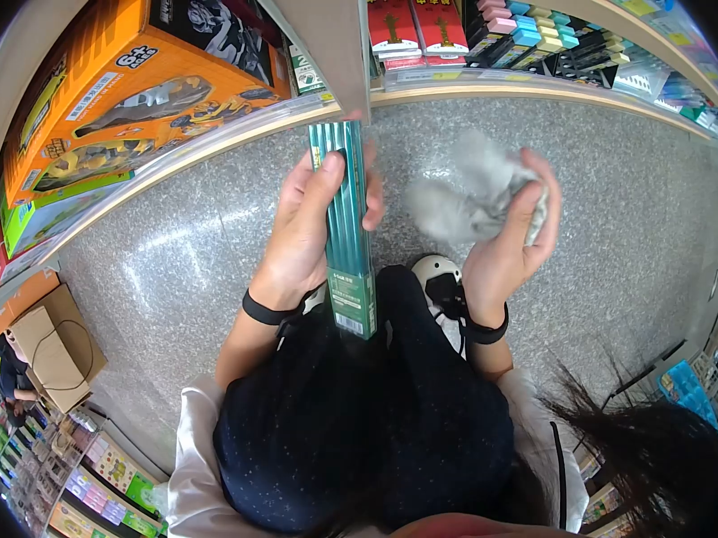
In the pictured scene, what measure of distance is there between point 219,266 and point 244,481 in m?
0.49

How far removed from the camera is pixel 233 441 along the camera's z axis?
15.2cm

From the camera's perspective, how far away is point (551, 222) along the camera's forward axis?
16.0 cm

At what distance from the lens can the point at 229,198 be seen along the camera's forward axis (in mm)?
474

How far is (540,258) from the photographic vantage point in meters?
0.17

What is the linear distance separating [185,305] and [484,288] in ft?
2.16

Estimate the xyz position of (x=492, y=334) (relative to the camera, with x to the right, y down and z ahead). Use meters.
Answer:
(0.131, 0.064, 0.241)

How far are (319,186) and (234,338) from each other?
0.19 meters

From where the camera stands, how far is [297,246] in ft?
0.62

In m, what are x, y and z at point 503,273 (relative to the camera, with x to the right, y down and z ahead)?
(0.107, 0.004, 0.183)

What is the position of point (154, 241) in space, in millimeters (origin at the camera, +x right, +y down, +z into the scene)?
(-480, -62, 513)

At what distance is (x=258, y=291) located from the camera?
0.746 feet

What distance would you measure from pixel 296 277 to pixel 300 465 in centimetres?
14.0

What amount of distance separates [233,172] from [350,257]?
0.38 metres

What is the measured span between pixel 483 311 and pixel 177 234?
1.952 ft

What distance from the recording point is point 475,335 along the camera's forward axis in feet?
0.82

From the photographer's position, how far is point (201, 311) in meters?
0.58

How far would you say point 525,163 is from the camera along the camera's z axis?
145 millimetres
